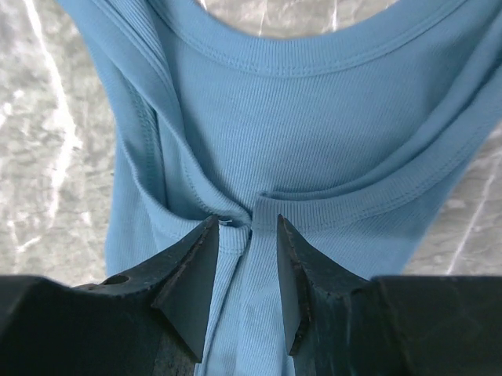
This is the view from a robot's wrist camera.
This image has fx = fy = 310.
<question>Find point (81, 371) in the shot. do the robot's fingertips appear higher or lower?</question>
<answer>Higher.</answer>
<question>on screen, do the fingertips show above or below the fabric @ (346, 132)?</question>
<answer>Below.</answer>
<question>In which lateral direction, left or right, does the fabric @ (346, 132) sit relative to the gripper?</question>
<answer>Right.</answer>
